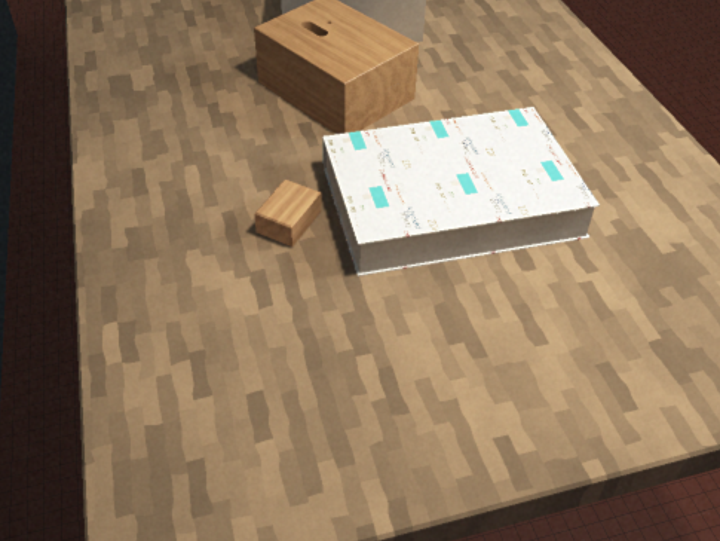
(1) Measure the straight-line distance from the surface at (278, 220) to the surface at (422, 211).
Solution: about 10.2 centimeters
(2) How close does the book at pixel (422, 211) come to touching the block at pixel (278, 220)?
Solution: about 1.2 centimeters
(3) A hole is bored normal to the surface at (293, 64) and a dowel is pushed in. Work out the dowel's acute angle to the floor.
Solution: about 0 deg
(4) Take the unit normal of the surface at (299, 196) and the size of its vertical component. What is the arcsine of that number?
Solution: about 90 deg
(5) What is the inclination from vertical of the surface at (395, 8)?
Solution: about 0 deg
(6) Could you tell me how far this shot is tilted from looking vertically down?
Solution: about 42 deg
